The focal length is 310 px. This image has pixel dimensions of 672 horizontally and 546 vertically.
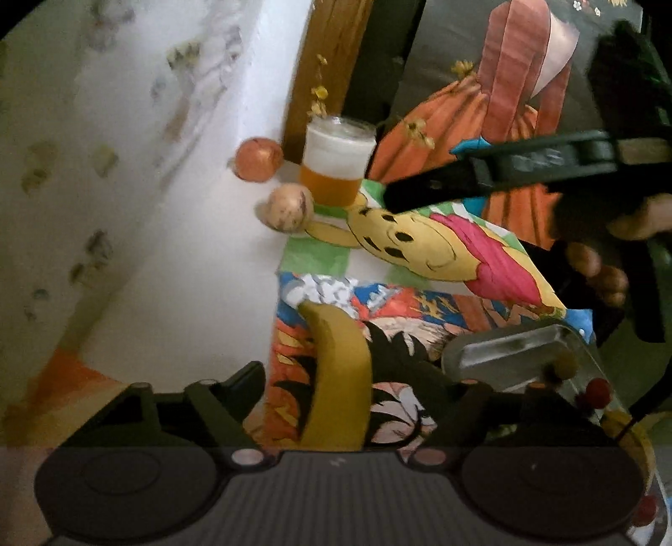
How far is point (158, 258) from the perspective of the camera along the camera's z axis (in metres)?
0.23

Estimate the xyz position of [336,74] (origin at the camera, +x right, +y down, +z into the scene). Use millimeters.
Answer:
(-3, -301, 359)

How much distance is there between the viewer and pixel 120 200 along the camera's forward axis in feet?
0.47

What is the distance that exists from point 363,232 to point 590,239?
0.25 meters

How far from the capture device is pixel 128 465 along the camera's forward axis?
1.82 inches

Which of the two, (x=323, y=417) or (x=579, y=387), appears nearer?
(x=323, y=417)

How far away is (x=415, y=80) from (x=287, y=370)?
2.076ft

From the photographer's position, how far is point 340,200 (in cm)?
37.6

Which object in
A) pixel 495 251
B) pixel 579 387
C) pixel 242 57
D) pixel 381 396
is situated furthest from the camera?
pixel 495 251

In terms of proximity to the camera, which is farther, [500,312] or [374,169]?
[374,169]

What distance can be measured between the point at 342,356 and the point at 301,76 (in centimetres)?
39.2

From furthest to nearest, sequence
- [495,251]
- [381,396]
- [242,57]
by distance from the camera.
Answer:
[495,251] → [242,57] → [381,396]

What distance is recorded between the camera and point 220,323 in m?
0.21

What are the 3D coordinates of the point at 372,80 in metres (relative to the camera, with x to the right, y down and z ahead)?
(0.072, -0.441, 0.541)

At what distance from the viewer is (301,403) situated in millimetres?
176

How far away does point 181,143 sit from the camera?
198 mm

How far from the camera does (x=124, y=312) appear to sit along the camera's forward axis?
0.18m

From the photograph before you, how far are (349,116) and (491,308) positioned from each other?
1.705ft

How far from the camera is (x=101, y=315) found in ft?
0.57

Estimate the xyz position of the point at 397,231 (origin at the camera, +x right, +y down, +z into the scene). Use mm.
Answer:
(76, -74, 385)

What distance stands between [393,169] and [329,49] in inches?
14.76

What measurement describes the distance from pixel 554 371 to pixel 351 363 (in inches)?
8.48

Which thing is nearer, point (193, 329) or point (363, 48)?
point (193, 329)
